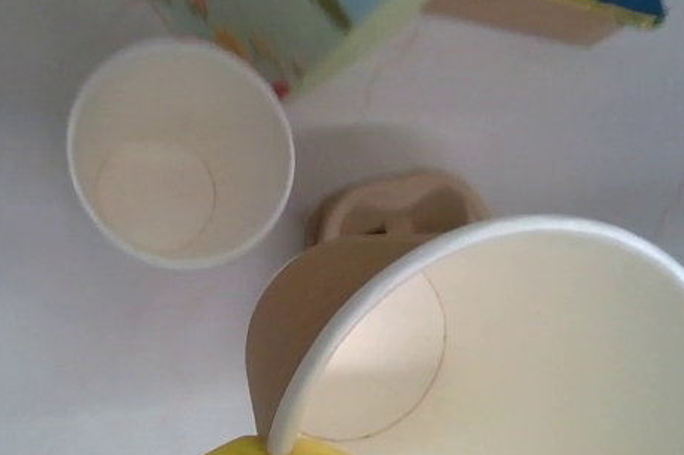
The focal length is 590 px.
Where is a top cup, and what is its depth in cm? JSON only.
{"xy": [180, 132], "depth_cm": 30.1}
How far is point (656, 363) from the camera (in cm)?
11.2
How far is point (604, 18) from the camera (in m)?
0.40
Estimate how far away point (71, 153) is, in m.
0.21
